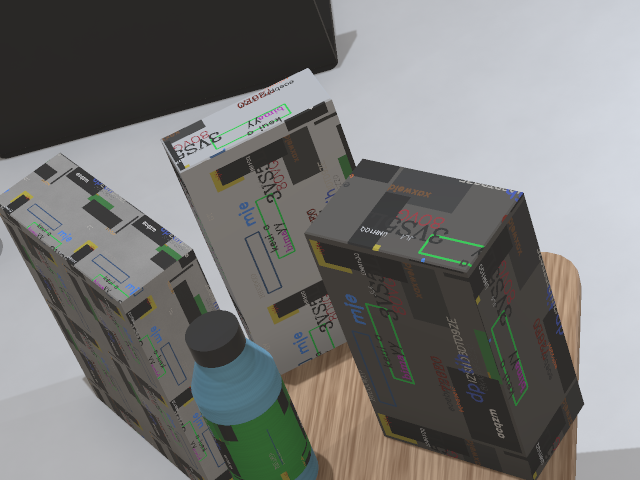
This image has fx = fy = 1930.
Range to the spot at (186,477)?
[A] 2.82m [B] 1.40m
[B]
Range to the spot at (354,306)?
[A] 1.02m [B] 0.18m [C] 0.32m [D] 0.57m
[A]
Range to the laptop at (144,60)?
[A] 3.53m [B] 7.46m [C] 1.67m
[C]
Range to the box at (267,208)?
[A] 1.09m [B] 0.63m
[A]
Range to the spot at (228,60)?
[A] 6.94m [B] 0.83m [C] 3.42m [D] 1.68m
[D]
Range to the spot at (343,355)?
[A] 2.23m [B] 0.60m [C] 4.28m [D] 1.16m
[D]
